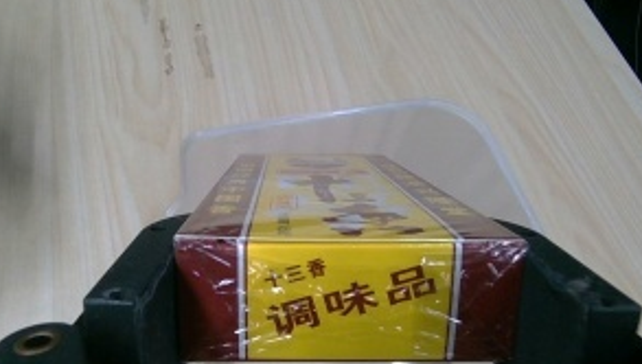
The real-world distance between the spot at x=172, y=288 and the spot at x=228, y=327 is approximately 0.5 inches.
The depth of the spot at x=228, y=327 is 3.0 inches.
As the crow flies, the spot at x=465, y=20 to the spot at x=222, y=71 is 7.6 inches.
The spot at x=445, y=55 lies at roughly 14.1 inches from the camera.
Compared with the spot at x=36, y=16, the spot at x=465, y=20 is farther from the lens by 2.6 inches.
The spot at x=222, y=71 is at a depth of 12.5 inches.
